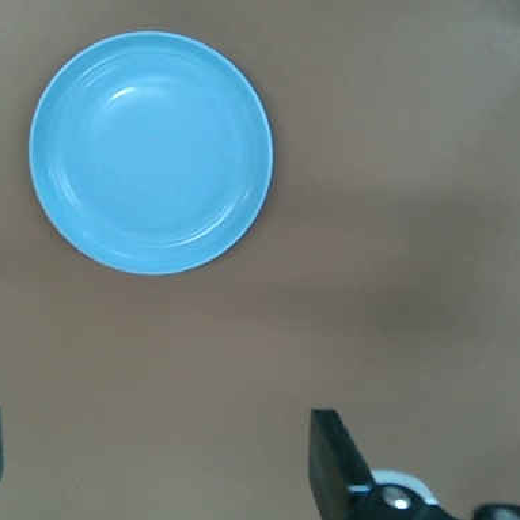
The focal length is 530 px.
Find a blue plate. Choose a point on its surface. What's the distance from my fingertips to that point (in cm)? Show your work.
Where the fingertips would meet: at (160, 421), depth ~ 16.4 cm
Blue plate: at (151, 143), depth ~ 44.7 cm
Ahead = object depth - fingertip depth = 44.7 - 16.4 = 28.3 cm
Right of the fingertips ~ -2.6 cm
Down from the fingertips ~ -13.4 cm
Distance = sqrt(ahead**2 + right**2 + down**2) = sqrt(28.3**2 + (-2.6)**2 + (-13.4)**2) = 31.4 cm
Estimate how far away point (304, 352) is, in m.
0.501
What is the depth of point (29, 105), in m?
0.445
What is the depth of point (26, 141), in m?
0.454
